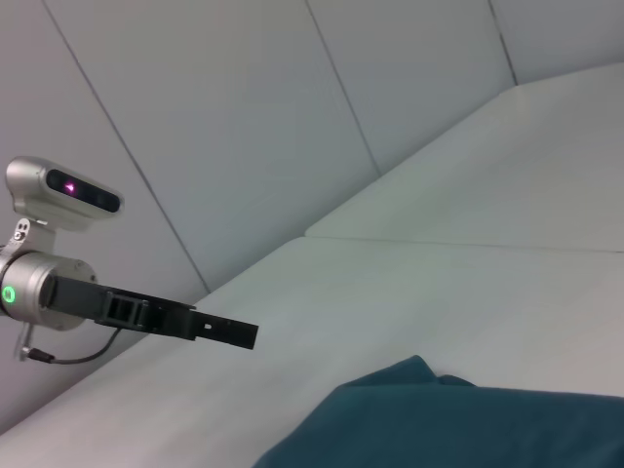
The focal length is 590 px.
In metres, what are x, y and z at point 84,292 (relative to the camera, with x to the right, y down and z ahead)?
(-0.164, 0.039, 0.419)

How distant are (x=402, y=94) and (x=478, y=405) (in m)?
0.870

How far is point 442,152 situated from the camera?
105.0 centimetres

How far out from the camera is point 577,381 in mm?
399

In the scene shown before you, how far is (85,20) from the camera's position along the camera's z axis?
0.852 metres

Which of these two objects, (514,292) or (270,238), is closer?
(514,292)

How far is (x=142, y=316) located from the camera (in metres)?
0.414

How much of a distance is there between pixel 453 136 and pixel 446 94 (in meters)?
0.118

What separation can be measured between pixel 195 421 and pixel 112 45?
572 millimetres

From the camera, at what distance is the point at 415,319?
570mm

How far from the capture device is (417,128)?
1155mm

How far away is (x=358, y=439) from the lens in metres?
0.361

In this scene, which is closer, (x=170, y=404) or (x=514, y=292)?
(x=514, y=292)

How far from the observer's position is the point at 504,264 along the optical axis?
1.931 ft

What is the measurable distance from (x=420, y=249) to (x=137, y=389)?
1.269ft

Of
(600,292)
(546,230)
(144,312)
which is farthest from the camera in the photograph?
(546,230)

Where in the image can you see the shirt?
(457, 419)

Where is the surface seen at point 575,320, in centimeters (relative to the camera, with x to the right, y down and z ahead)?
(19.9, 6.4, 45.9)
